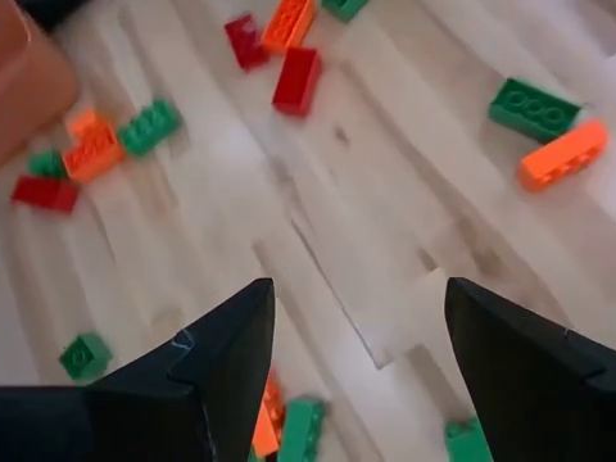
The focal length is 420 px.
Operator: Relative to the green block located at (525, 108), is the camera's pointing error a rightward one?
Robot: no
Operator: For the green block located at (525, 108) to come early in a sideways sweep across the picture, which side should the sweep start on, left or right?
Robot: right
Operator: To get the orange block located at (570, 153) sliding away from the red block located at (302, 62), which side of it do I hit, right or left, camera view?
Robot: left
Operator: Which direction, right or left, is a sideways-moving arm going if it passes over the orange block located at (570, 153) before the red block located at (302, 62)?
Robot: left
